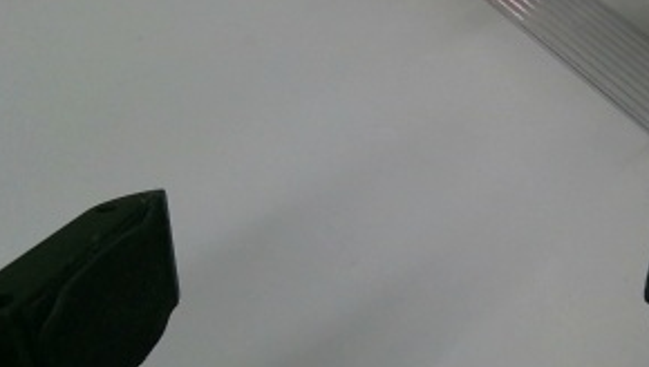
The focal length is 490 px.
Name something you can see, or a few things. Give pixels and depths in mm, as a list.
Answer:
- tray [632,30]: 376 mm

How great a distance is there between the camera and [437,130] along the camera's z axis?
29.5 cm

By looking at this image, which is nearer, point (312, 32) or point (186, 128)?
point (186, 128)

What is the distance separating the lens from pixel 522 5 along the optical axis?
0.373 metres

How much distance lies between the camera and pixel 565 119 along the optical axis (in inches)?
12.32

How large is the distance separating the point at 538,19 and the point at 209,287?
313 mm

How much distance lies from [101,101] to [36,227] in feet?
0.257

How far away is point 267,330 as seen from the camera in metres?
0.219

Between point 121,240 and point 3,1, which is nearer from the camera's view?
point 121,240

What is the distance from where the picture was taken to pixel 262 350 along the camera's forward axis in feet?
0.702

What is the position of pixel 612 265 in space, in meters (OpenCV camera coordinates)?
(0.162, 0.046, 0.255)

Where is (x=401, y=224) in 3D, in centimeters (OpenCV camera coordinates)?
(4.2, 2.2, 25.6)

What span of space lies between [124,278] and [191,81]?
236mm

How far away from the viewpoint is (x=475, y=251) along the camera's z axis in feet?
0.824

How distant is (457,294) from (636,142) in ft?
0.602

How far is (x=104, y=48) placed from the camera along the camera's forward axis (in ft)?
0.987

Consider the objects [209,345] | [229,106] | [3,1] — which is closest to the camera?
[209,345]

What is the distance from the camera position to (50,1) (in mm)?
317
